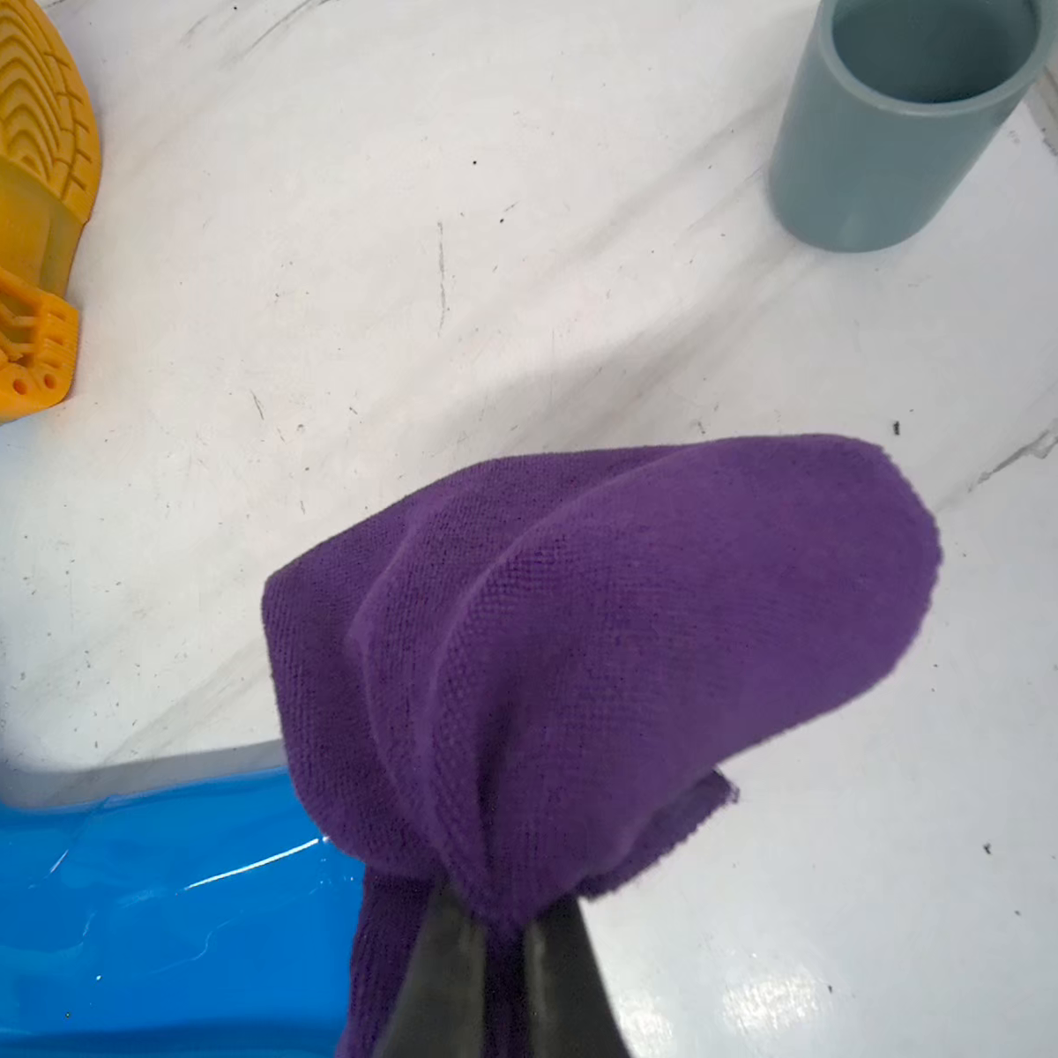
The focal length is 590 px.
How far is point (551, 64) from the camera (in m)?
0.322
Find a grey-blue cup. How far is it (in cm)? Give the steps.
Pixel: (909, 118)
Edges: (793, 81), (991, 140)
Span in pixels = sqrt((991 - 793)^2 + (140 - 81)^2) = 207 px
Real span ≈ 7.1 cm
Depth = focal length * real span / span in pixels = 590 * 7.1 / 207 = 20.2 cm
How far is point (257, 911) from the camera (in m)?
0.233
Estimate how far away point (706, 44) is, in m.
0.308
